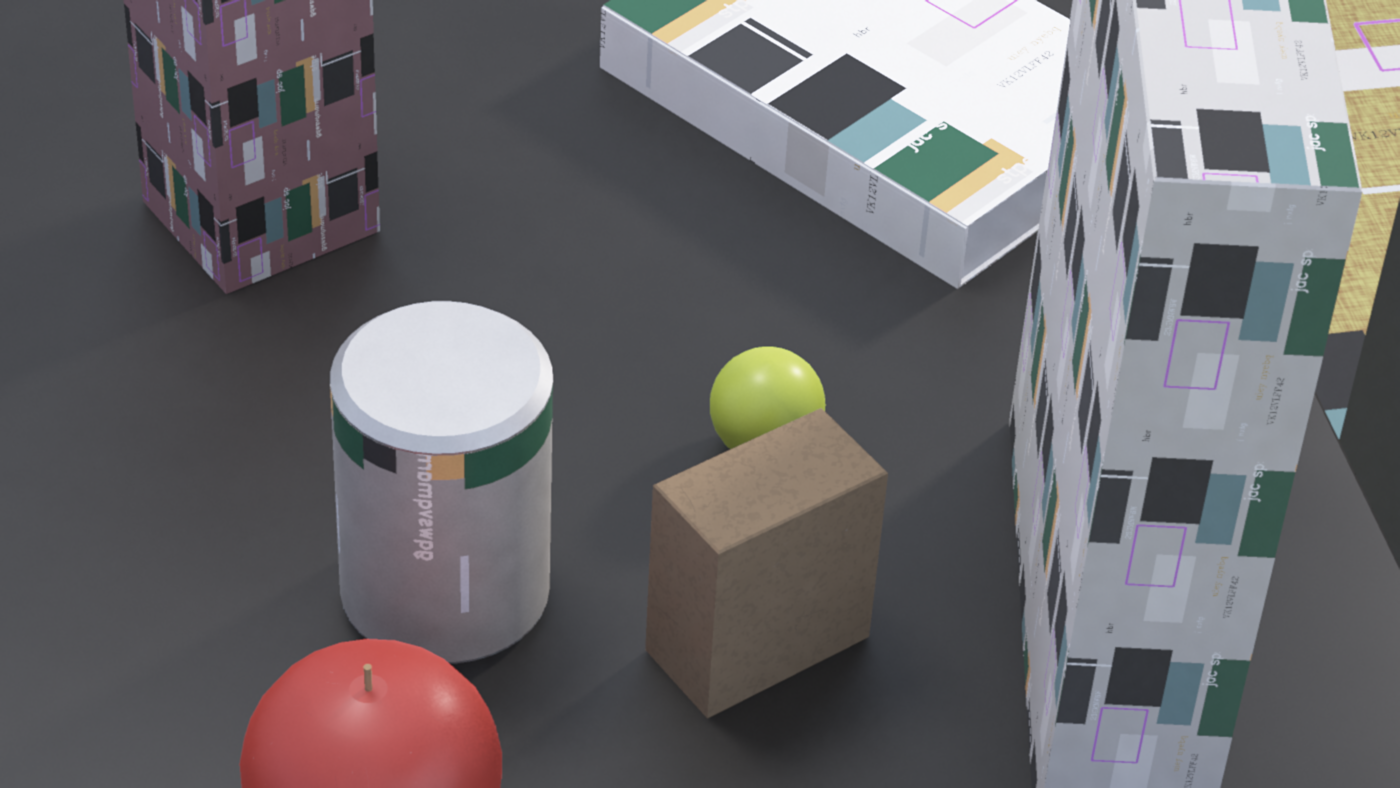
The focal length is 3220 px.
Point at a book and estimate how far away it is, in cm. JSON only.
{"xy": [868, 107], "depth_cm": 130.9}
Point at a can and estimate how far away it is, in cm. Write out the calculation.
Position in the image: (443, 478)
Edges: (335, 482), (550, 482)
Span in the image = 550 − 335 = 215 px
Actual span ≈ 7.2 cm
Distance from the camera = focal length × actual span / span in the image = 3220 × 7.2 / 215 = 107.8 cm
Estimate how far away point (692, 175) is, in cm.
132.3
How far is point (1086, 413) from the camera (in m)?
0.998
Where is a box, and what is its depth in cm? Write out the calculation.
Position in the image: (763, 561)
Edges: (647, 618), (884, 499)
Span in the image = √((884 − 647)² + (618 − 499)²) = 265 px
Actual span ≈ 9.3 cm
Distance from the camera = focal length × actual span / span in the image = 3220 × 9.3 / 265 = 113.0 cm
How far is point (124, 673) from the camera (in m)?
1.112
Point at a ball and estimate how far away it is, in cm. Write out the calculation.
Position in the image: (762, 394)
Edges: (710, 412), (812, 369)
Span in the image = √((812 − 710)² + (412 − 369)²) = 111 px
Actual span ≈ 4.1 cm
Distance from the camera = focal length × actual span / span in the image = 3220 × 4.1 / 111 = 118.9 cm
